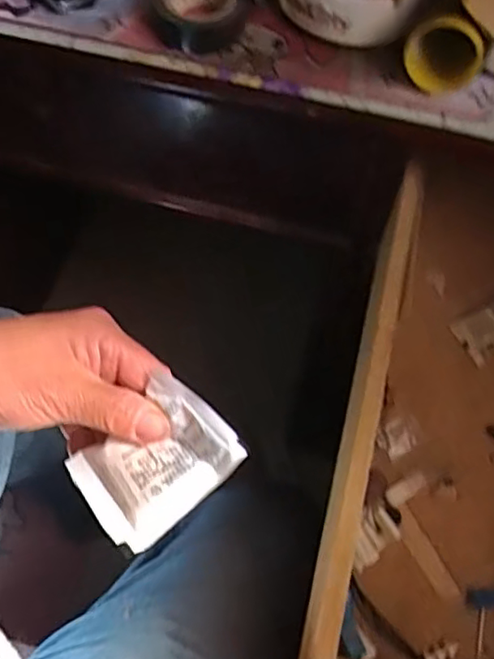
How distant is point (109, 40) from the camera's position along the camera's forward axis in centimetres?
38.7

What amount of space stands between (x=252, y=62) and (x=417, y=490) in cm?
31.1

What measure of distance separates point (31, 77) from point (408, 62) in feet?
0.87

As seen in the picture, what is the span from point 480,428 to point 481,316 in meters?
0.09

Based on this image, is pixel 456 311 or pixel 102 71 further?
pixel 456 311

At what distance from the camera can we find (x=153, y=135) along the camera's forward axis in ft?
1.54

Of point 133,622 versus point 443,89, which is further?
point 133,622

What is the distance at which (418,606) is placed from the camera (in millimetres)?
408

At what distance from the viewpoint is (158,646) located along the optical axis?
403mm

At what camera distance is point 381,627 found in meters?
0.40

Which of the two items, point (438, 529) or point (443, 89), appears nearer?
point (443, 89)

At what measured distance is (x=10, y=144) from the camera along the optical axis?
529mm

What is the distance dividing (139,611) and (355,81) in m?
0.39

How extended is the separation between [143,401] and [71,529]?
0.74 m

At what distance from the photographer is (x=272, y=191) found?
50.3 cm

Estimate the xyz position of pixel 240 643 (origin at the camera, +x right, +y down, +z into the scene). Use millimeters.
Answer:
(-5, 231, 442)

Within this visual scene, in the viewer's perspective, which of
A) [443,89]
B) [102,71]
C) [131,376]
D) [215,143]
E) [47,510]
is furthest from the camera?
[47,510]

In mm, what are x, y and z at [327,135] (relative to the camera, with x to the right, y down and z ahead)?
(60, -145, 454)

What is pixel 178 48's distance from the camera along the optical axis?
0.38m

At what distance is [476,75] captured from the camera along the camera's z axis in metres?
0.36

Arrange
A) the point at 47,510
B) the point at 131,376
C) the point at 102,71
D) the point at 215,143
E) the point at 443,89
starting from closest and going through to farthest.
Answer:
the point at 131,376 < the point at 443,89 < the point at 102,71 < the point at 215,143 < the point at 47,510

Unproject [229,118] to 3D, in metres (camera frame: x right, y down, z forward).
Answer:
(-0.013, -0.156, 0.451)

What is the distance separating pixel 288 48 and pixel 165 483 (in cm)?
27.7
